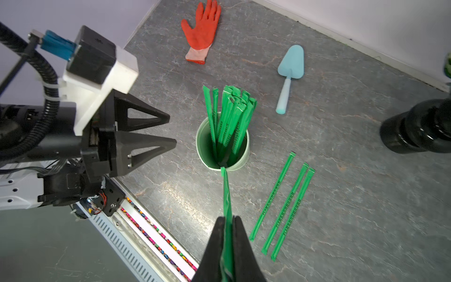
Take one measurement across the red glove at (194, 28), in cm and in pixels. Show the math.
Physical size ≈ 13.1 cm
Opposite edges: (180, 24), (215, 34)
Apparent size = √((215 - 180)² + (34 - 24)²) = 36 px
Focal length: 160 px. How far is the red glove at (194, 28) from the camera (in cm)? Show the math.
Distance = focal length · physical size / apparent size = 160 · 13.1 / 36 = 58.2 cm
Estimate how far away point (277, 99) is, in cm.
46.4
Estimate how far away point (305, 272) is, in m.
0.37
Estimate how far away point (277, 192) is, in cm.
41.4
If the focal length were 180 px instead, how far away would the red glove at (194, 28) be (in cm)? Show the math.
Distance = focal length · physical size / apparent size = 180 · 13.1 / 36 = 65.5 cm
